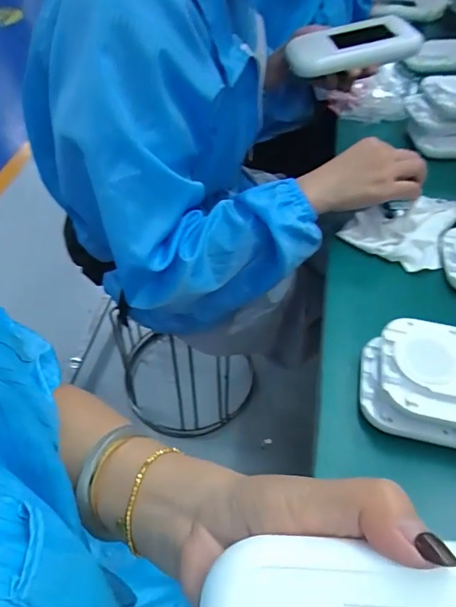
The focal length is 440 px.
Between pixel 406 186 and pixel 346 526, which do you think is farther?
pixel 406 186

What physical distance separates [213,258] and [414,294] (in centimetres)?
22.7

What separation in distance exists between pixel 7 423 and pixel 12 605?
0.072 m

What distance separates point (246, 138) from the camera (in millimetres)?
614

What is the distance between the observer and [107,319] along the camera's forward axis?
114.0 cm

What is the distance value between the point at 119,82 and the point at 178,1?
0.292 feet

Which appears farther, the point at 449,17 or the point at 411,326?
the point at 449,17

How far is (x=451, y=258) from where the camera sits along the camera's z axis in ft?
1.609

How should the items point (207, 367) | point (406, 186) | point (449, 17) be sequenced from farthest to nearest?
point (207, 367) > point (449, 17) > point (406, 186)

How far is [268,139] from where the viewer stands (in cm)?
103.4

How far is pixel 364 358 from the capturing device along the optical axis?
15.99 inches

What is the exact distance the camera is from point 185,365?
4.384 feet

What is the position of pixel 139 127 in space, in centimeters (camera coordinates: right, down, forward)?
(-8.3, -16.5, 41.8)

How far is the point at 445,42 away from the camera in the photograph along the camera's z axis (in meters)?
0.800

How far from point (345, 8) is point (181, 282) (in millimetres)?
702

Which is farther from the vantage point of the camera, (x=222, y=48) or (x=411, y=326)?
(x=222, y=48)

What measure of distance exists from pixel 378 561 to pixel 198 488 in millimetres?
96

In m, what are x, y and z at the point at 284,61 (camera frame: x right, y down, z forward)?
(0.076, -0.327, 0.599)

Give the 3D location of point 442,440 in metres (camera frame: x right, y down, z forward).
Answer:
(0.176, 0.112, 0.364)

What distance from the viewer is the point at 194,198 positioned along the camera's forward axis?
49.1 centimetres

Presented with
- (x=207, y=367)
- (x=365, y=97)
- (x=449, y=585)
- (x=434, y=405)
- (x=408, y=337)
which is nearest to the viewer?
(x=449, y=585)

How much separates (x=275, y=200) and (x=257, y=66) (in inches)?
7.83

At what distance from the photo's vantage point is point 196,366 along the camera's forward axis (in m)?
1.332
